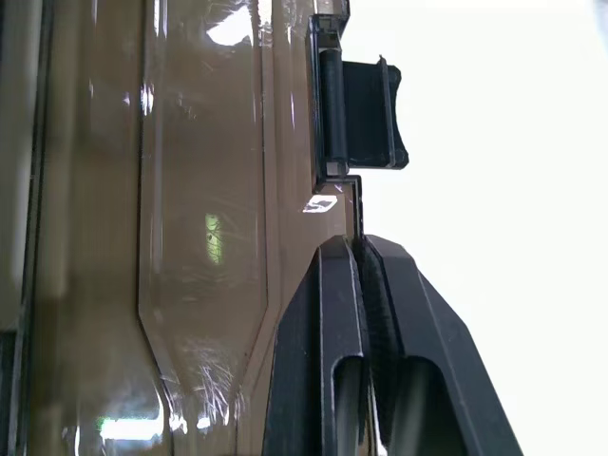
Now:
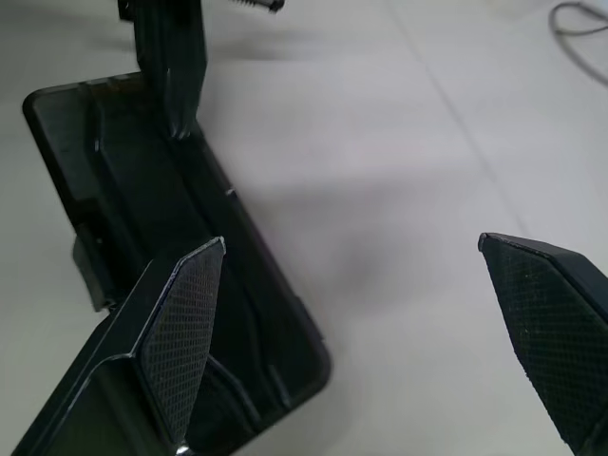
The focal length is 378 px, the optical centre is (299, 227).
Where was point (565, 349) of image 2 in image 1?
on the gripper
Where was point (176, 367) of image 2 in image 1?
on the gripper
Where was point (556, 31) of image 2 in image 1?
out of view
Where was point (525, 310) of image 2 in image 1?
on the gripper
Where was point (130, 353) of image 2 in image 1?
on the gripper
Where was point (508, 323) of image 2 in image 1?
on the gripper
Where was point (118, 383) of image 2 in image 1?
on the gripper
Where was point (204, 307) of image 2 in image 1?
on the gripper
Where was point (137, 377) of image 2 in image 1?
on the gripper
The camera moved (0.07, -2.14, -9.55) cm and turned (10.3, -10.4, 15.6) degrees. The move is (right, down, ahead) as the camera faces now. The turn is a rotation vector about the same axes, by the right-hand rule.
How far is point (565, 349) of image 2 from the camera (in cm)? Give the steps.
In image 1: it moves with the camera, so can't triangulate
Estimated depth ≈ 6.8 cm
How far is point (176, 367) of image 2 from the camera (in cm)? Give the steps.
In image 1: it moves with the camera, so can't triangulate
Estimated depth ≈ 6.8 cm
